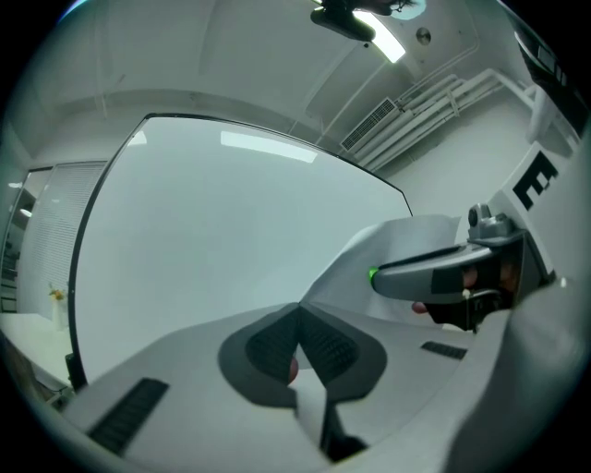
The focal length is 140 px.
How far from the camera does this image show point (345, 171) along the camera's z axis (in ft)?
1.45

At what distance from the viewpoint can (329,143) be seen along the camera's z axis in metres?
1.92

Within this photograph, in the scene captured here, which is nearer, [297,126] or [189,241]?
[189,241]

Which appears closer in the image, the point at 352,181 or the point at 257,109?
the point at 352,181

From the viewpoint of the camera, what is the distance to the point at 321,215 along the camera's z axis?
31.0 centimetres

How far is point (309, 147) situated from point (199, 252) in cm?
41.9

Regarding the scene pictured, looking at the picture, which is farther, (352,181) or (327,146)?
(327,146)

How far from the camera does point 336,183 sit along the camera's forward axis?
0.39m

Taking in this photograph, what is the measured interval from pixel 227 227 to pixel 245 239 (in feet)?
0.11

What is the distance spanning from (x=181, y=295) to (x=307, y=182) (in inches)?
13.11

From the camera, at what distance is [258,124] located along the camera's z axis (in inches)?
63.72

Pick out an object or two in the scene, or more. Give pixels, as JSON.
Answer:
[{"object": "paper", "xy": [406, 245]}]

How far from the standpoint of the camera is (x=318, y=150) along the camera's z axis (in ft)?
1.35

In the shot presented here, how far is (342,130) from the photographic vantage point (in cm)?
158.7

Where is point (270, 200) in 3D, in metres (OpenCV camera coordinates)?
(-0.050, -0.066, 0.262)

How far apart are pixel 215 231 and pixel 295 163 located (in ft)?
0.84

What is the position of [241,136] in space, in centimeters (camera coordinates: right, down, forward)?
(-13.6, -24.6, 29.1)

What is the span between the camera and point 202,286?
0.16 metres
